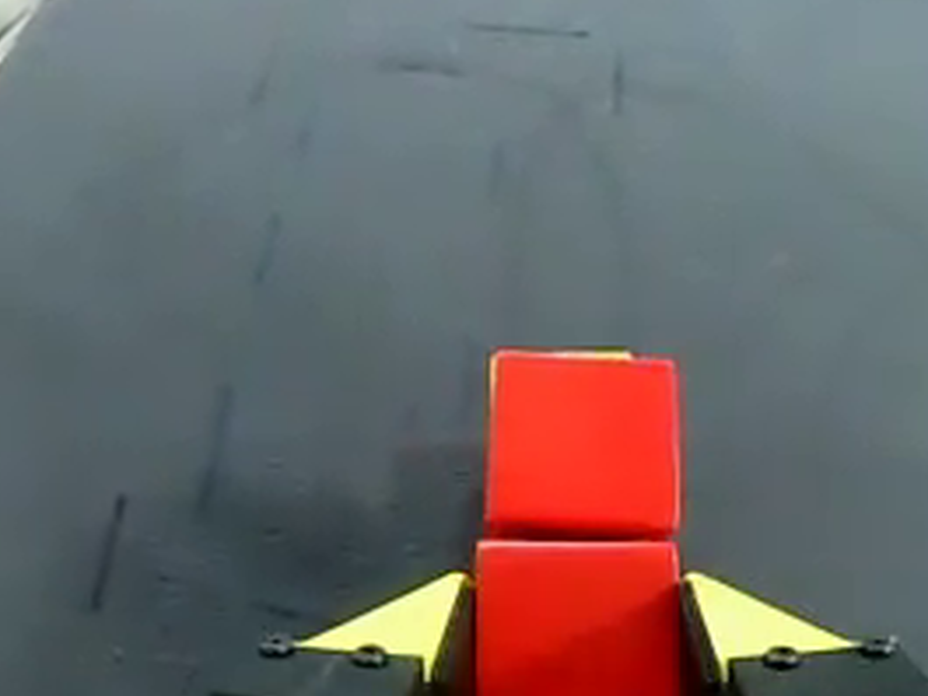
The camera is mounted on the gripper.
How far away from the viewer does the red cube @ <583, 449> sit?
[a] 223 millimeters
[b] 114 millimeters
b
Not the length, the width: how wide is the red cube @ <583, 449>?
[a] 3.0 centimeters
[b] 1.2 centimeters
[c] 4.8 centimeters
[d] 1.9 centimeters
a
